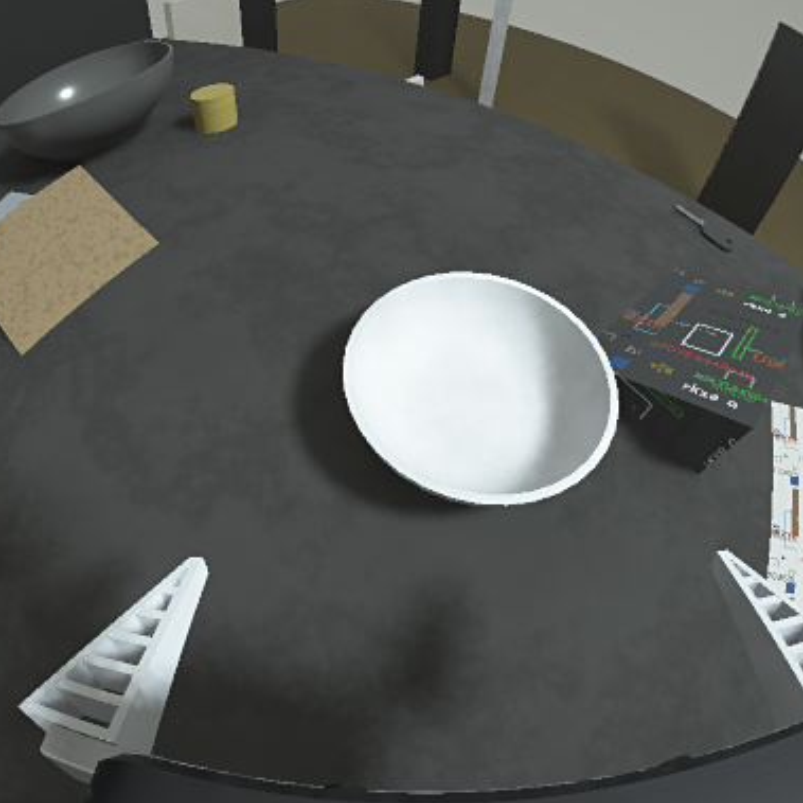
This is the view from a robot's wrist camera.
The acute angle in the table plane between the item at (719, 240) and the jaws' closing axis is 44 degrees.
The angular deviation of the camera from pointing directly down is 33 degrees.
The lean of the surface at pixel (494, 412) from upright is 90 degrees.
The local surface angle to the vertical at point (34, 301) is 71 degrees.
